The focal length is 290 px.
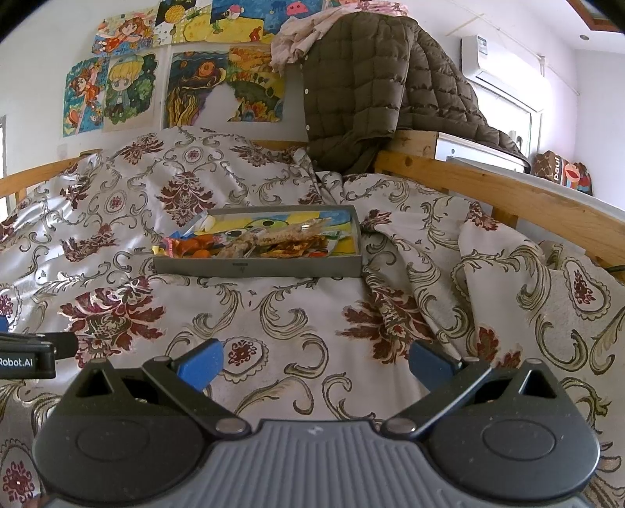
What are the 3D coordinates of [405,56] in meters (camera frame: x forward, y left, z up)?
(0.662, -0.267, 0.643)

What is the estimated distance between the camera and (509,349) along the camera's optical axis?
0.762 ft

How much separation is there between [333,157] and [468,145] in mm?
438

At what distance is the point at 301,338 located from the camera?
320 mm

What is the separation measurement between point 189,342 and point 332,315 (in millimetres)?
175

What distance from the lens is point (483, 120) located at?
2.512 feet

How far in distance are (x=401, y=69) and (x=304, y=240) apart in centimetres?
63.2

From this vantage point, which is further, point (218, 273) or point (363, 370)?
point (218, 273)

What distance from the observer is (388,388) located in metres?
0.25

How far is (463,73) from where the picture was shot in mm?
1211

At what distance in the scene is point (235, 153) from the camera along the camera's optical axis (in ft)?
2.63

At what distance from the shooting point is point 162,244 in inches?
18.35

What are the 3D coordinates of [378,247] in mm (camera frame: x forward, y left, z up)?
(483, -105, 40)

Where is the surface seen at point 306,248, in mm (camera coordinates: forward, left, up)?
(446, 16, 36)

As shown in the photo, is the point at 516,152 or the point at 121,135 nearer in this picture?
the point at 516,152

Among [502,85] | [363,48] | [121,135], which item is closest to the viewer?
[363,48]

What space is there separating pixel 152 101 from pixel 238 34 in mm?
481

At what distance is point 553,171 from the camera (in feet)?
5.08

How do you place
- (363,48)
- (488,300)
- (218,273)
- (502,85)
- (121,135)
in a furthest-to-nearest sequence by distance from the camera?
(502,85)
(121,135)
(363,48)
(218,273)
(488,300)

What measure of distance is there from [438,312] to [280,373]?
0.19 meters

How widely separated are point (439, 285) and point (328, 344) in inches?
6.13

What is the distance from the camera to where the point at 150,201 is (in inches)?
24.93

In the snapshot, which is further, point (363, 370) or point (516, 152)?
point (516, 152)
